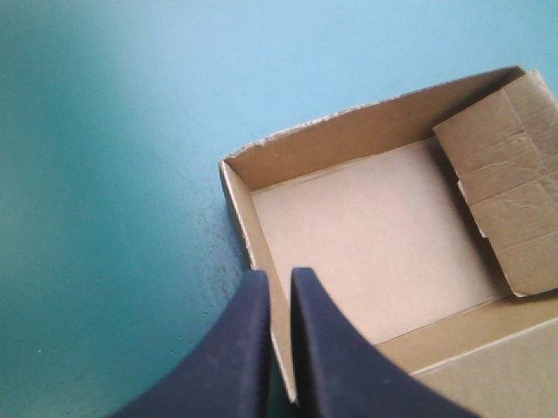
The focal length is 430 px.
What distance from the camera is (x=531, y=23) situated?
53.0cm

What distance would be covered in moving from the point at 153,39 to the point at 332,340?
0.489 meters

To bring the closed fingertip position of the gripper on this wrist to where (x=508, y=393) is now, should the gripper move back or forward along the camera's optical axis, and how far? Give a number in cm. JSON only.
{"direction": "forward", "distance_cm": 17.2}

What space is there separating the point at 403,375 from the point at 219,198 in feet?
1.254

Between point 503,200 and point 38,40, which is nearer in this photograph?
point 503,200

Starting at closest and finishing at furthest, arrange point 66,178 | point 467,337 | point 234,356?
point 234,356 → point 467,337 → point 66,178

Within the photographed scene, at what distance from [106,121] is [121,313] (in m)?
0.201

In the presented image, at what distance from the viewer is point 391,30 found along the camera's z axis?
51.7 cm

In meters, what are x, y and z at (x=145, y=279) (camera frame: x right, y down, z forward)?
(-0.125, 0.089, 0.415)

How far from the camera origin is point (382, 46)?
51.0cm

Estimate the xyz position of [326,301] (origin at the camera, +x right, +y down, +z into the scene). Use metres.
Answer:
(0.011, 0.025, 0.096)

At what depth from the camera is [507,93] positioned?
0.360 metres

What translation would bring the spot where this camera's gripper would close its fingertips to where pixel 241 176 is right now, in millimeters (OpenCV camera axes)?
(-33, -42, 269)

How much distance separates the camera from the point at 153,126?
0.465 metres

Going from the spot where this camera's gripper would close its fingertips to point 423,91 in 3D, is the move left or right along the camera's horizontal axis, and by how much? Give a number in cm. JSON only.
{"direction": "right", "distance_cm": 11.5}

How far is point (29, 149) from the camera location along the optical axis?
0.451 metres

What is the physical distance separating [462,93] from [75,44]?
41.3cm

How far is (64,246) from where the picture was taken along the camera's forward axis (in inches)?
16.59

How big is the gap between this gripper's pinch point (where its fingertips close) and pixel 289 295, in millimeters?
300

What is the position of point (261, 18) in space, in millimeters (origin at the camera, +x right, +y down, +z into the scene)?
(-17, -201, 515)

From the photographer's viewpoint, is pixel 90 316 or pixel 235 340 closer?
pixel 235 340

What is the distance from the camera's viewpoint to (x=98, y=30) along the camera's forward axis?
501mm

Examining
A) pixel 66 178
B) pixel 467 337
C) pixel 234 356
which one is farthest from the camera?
pixel 66 178

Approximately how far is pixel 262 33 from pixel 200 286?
29.7 cm

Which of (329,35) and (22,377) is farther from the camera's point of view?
(329,35)

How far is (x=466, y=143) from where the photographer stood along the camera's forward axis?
1.322ft

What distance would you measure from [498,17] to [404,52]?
13.1 centimetres
